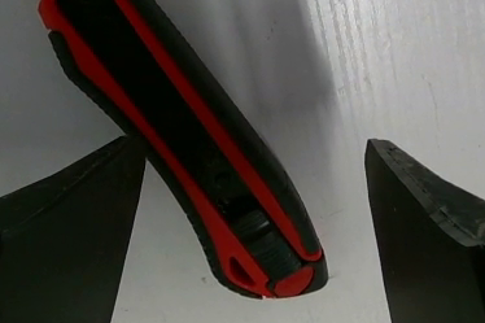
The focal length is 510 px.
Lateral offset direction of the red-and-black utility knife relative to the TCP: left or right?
left
